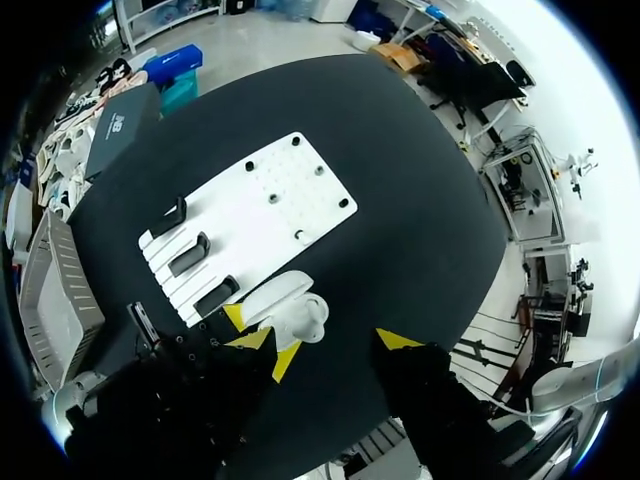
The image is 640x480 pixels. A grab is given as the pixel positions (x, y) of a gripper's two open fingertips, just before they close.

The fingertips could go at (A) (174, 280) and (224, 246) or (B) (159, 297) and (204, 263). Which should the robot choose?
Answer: A

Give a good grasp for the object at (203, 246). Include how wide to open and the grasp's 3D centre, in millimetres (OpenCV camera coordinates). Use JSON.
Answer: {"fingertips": [[186, 244], [203, 270]], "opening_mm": 42, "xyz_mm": [-167, 7, 235]}

